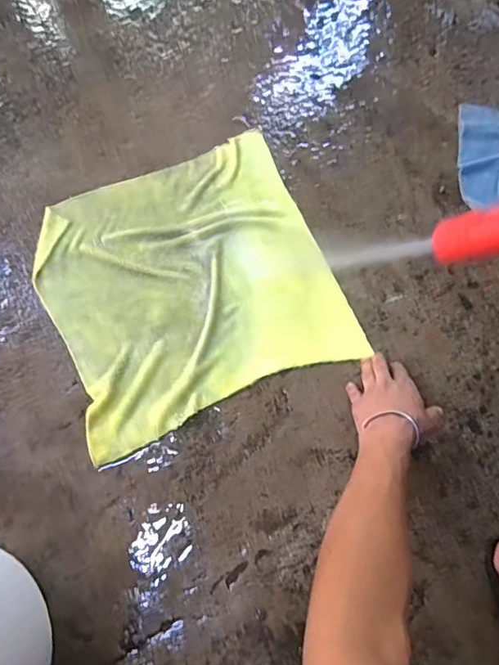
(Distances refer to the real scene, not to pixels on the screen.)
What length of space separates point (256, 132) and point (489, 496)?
2.008 ft

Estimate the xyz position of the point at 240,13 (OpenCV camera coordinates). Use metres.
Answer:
(-0.015, -0.553, 0.826)

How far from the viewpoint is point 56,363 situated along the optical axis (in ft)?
2.095

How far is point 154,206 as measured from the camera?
70.6 centimetres

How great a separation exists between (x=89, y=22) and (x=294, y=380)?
2.326 ft

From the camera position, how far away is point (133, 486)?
598 millimetres

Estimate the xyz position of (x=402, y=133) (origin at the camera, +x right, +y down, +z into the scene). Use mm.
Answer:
(244, -317, 764)

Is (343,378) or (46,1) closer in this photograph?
(343,378)

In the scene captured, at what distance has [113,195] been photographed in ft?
2.347

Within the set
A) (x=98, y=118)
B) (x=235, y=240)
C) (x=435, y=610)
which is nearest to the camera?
(x=435, y=610)

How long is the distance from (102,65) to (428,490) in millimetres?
811

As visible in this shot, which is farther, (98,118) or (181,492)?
(98,118)

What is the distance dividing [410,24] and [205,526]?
877mm

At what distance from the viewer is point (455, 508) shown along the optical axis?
23.44 inches

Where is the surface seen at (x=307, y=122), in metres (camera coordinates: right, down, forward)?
(0.093, -0.335, 0.760)

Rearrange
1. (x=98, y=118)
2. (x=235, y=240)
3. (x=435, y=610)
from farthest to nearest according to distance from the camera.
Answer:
(x=98, y=118) → (x=235, y=240) → (x=435, y=610)

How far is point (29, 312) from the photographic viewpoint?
65.9 centimetres

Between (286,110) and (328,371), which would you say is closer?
(328,371)

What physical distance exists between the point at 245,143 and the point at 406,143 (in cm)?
25.7

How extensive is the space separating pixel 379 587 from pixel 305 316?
0.393 meters

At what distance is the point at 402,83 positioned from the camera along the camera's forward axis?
2.590 ft

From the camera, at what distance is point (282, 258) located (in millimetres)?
679

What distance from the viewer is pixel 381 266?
69.0 cm
